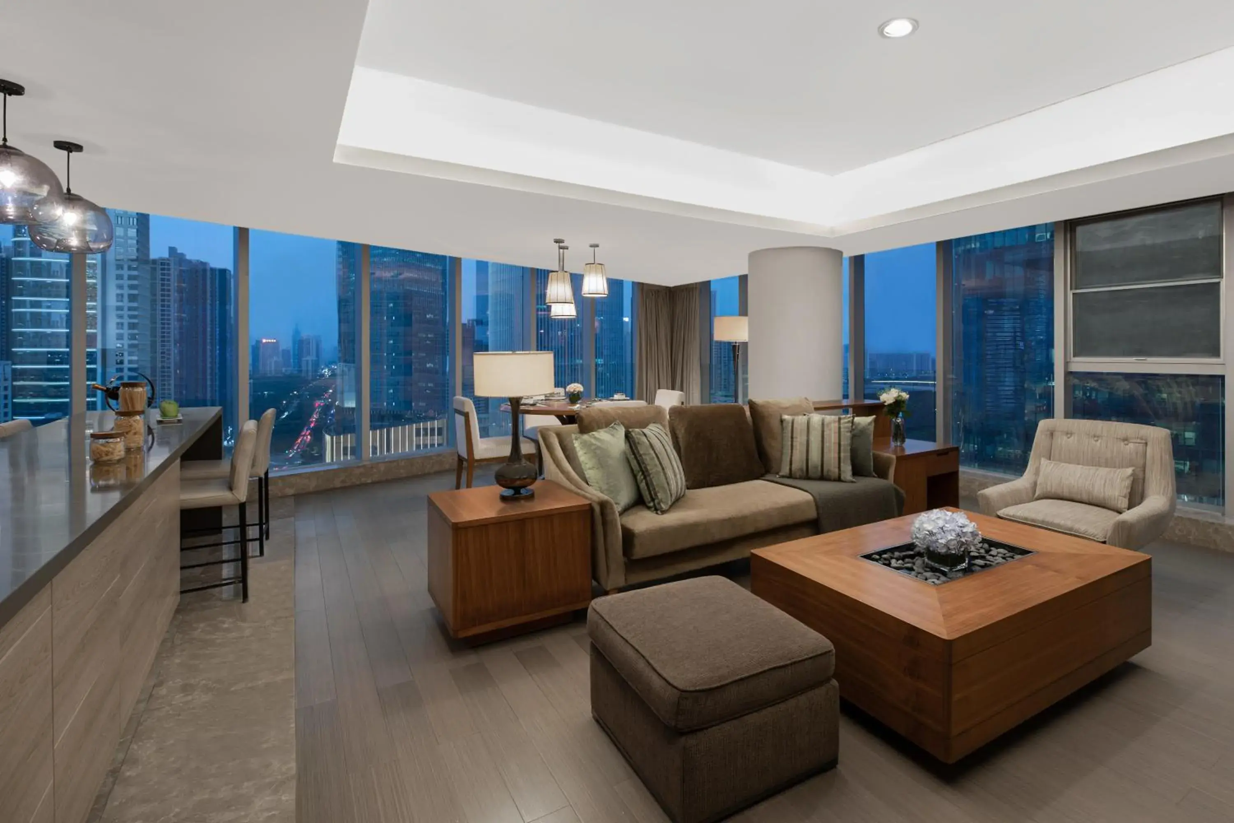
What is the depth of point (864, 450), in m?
4.09
